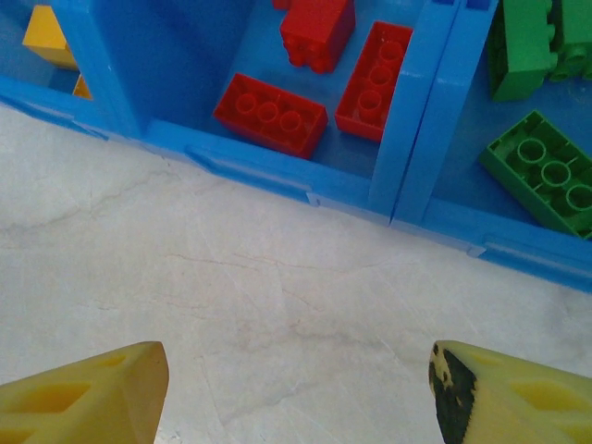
Depth check: which is nearer the camera, the spot at x=64, y=321 or the spot at x=460, y=167? Tell me briefly.
Answer:
Should be the spot at x=460, y=167.
So how far away from us is the blue bin at x=240, y=159 in this picture? Tell me briefly.
Answer:
Depth: 18.5 cm.
Distance from camera to the spot at x=301, y=200: does it exceed 9.8 cm? True or false?
Answer:
true
Which one is more in the foreground, the spot at x=320, y=364 or the spot at x=549, y=252? Tell me briefly.
Answer:
Looks like the spot at x=549, y=252.
Determine whether the spot at x=378, y=401 is positioned at a distance of less than 13 cm from the camera. True or false?
Answer:
false
